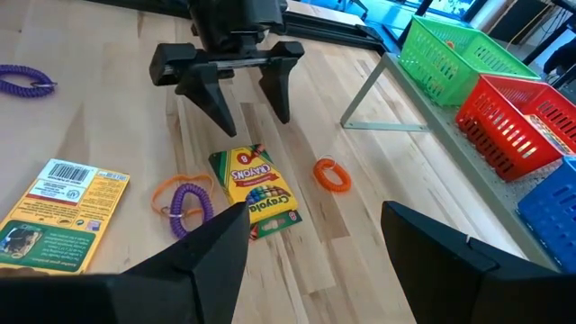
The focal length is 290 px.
Using the usual image convention with the origin at the top-left corner, which has a greater row index: the orange coil @ (327,163) or the purple coil @ (42,85)?

the orange coil

Which side should I shove the red basket @ (517,149) from, left or right, so it slides out of the frame across the more distant side edge?

right

